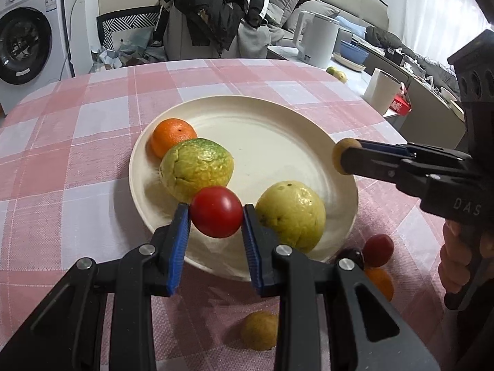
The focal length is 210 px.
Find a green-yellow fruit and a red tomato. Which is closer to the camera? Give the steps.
Green-yellow fruit: pixel (197, 167), depth ≈ 15.5 cm
Red tomato: pixel (216, 211), depth ≈ 11.2 cm
Comparison: 11.2 < 15.5
Answer: red tomato
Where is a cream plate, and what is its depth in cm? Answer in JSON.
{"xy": [276, 132], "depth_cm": 28.3}
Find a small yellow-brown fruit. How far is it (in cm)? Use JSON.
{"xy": [260, 331], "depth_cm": 9.8}
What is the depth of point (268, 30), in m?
1.259
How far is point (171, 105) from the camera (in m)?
0.304
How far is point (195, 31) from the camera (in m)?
1.091
